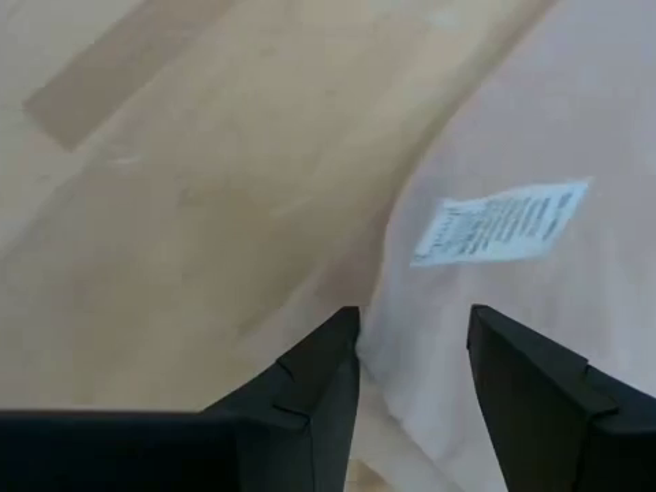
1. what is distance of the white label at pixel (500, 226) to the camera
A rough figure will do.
0.13 meters
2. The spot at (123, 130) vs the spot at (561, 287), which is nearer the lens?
the spot at (123, 130)
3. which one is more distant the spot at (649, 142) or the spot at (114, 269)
the spot at (649, 142)
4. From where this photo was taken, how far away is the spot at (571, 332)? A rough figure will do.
0.14 meters
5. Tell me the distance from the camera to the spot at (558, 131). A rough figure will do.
0.14 meters
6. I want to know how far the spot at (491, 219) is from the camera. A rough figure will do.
0.13 meters
